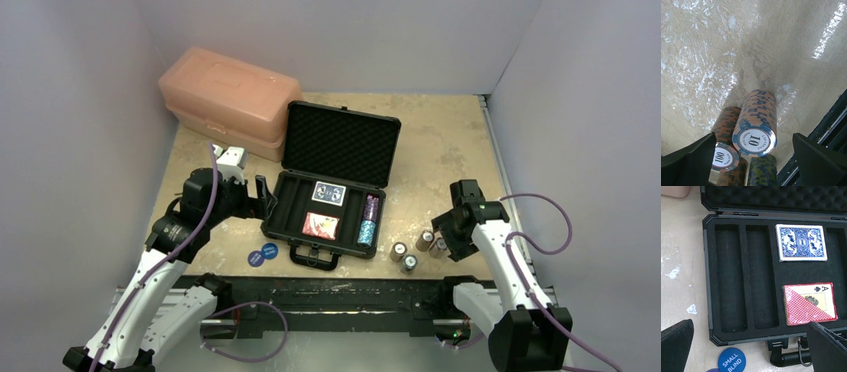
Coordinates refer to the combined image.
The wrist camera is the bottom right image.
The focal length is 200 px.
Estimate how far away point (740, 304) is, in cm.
32.6
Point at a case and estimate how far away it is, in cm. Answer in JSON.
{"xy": [729, 271], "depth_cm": 33.2}
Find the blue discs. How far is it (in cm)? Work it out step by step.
Position in the image: (732, 361)
Edge pixels: (717, 362), (746, 362)
Size in pixels = 746 − 717 = 29 px
Physical size ≈ 4.8 cm
Depth = focal length × physical size ÷ size in pixels = 200 × 4.8 ÷ 29 = 33.1 cm
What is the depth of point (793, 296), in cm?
32.6
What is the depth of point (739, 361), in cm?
34.4
